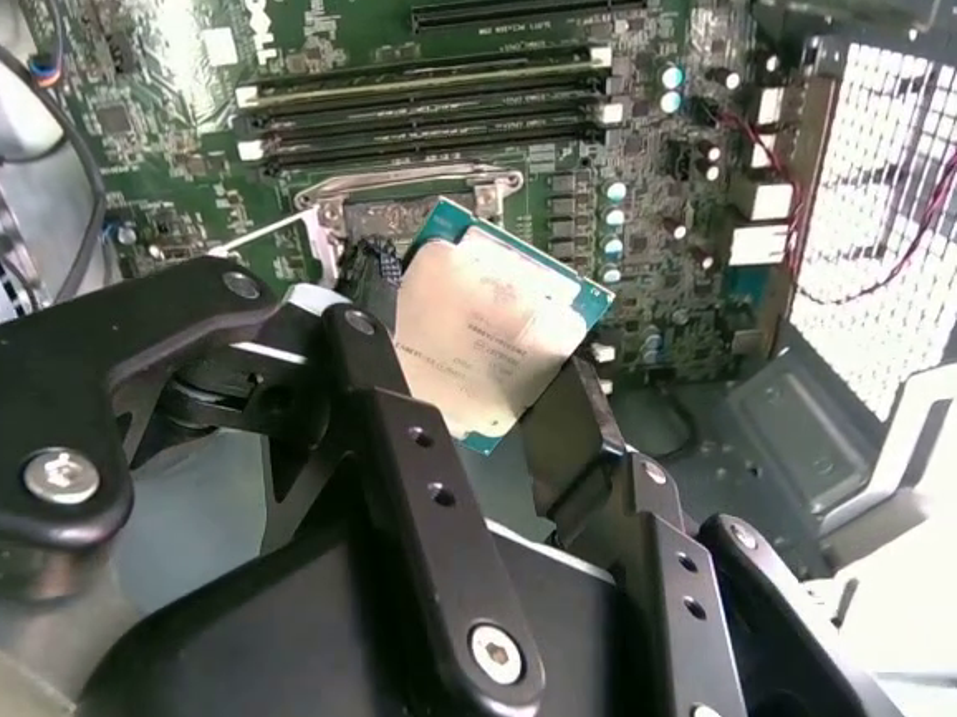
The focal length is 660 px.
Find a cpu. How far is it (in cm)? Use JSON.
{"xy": [490, 335], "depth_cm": 15.1}
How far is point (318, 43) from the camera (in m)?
0.26
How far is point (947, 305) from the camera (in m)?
0.18
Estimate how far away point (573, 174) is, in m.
0.29
